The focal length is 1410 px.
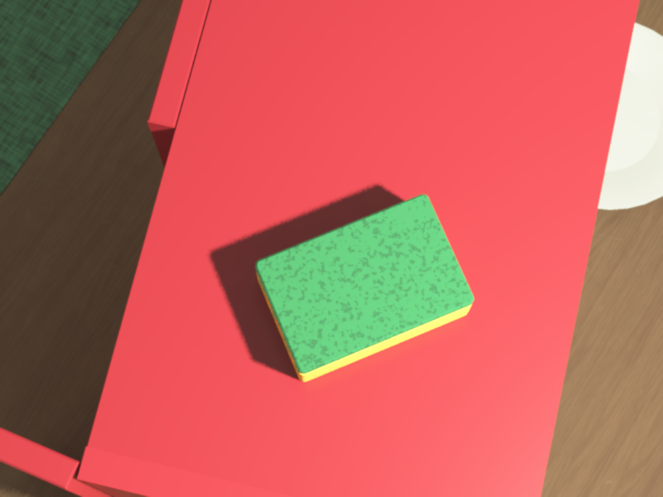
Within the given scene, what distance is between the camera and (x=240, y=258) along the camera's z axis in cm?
68.0

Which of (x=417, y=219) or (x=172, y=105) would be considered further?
(x=172, y=105)

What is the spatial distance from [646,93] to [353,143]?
0.750 m

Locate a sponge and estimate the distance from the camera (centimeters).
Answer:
(364, 287), 64.5 centimeters

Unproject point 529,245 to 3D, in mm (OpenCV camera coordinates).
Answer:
(96, -1, 682)

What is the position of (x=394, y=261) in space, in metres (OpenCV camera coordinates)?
(0.029, 0.006, 0.648)

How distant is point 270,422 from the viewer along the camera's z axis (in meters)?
0.661

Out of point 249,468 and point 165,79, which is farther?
point 165,79

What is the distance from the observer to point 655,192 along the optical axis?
4.385ft

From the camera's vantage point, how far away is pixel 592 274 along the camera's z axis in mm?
1335

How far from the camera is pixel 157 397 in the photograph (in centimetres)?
66.3

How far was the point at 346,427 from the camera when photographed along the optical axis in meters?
0.660

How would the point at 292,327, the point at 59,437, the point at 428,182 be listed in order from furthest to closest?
1. the point at 59,437
2. the point at 428,182
3. the point at 292,327

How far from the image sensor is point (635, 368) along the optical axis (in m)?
1.314

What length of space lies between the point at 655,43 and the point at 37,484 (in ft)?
2.375

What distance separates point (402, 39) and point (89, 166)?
0.704 meters

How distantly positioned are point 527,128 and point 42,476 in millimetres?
288

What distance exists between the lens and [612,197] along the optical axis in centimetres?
133.8
